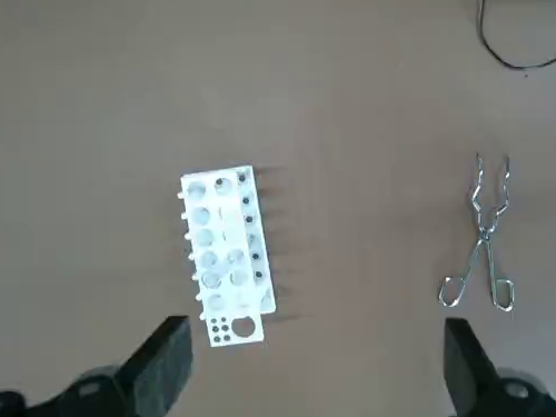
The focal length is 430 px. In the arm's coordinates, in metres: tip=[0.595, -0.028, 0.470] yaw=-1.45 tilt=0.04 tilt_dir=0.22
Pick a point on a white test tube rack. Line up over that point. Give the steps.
White test tube rack: at (225, 257)
Spot straight below the gripper: (344, 191)
Gap right in the picture: about -0.149 m
Gap up in the picture: about -0.074 m
Picture right, in the arm's axes = (cos(yaw), sin(yaw)) = (cos(-1.45), sin(-1.45)) = (0.121, -0.993)
Picture up, in the arm's axes = (-sin(yaw), cos(yaw)) = (0.993, 0.121)
Move = gap right * picture right + gap up * picture up = -0.149 * (0.121, -0.993) + (-0.074) * (0.993, 0.121) = (-0.092, 0.139) m
Goal = tip + move = (0.595, -0.028) + (-0.092, 0.139) = (0.503, 0.111) m
Distance to move = sqrt((-0.092)^2 + 0.139^2) = 0.167 m
Already lined up (within 0.02 m)? 0.167 >= 0.02, so no
